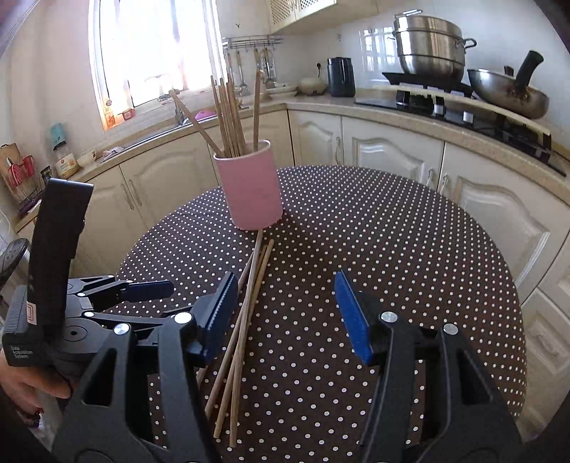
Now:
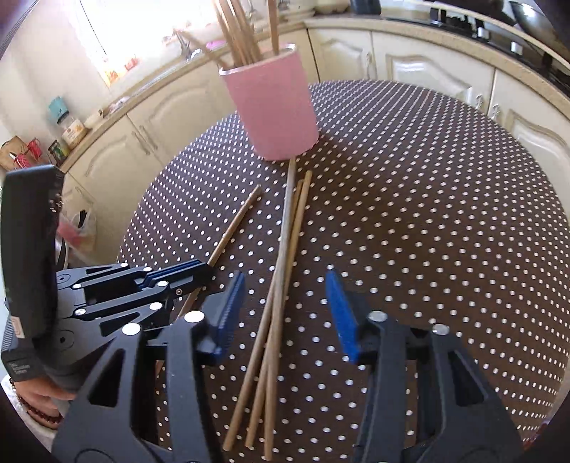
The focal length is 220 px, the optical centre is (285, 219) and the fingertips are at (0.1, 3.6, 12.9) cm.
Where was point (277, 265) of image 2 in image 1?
[244, 301]
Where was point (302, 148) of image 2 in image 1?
[269, 222]
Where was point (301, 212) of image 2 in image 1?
[264, 268]
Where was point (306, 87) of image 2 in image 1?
[277, 172]
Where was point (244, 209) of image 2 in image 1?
[221, 263]
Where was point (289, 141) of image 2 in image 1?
[260, 216]
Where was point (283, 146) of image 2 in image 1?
[254, 220]
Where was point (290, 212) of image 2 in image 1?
[256, 267]
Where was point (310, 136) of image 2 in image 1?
[275, 214]
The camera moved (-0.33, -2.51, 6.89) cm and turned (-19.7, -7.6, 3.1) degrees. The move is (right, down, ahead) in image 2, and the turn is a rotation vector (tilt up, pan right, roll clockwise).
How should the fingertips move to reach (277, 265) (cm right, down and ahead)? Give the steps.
Same point in image 1: (244, 301)
Lens distortion: too large to triangulate
Depth by eye ≈ 15.2 cm
Right of the camera = (x - centre x) × depth / focal length = (277 - 285) × 15.2 / 220 = -0.6 cm
Down from the camera = (y - centre y) × depth / focal length = (265 - 219) × 15.2 / 220 = 3.2 cm
From the fingertips = (right, down, depth) - fingertips = (-0.6, 3.2, 15.2) - (0.1, 3.6, 12.9) = (-0.7, -0.4, 2.3) cm
Would the fingertips close on that exact spot? no
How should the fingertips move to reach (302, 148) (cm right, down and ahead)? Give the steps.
Same point in image 1: (269, 222)
Lens distortion: small
Corrected for the turn = (269, 222) rotated by (19.7, 7.6, -3.1) degrees = (296, 144)
Parallax in x = 296 - 302 = -6 px, too small to triangulate
Depth by eye ≈ 22.9 cm
Right of the camera ≈ 1.8 cm
Down from the camera ≈ -7.6 cm
From the fingertips = (right, down, depth) - fingertips = (1.8, -7.6, 22.9) - (0.1, 3.6, 12.9) = (1.7, -11.2, 10.0) cm
Would the fingertips close on that exact spot? no
